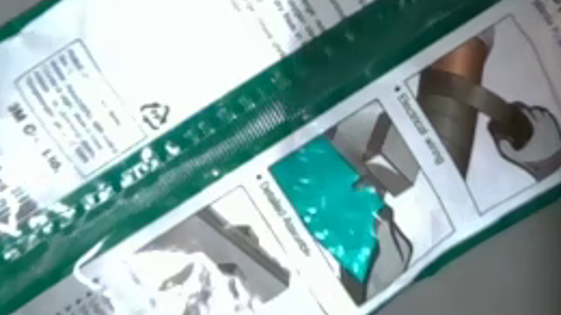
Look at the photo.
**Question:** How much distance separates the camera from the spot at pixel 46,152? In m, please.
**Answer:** roughly 0.212 m

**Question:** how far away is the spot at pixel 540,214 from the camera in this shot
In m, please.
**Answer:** roughly 0.221 m

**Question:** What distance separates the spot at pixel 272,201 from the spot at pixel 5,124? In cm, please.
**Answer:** roughly 8.1 cm

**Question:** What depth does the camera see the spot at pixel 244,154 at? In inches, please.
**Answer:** roughly 8.3 in

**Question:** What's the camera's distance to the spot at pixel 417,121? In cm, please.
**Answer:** roughly 21.0 cm

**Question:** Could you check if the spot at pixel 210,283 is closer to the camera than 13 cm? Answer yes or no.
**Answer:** no

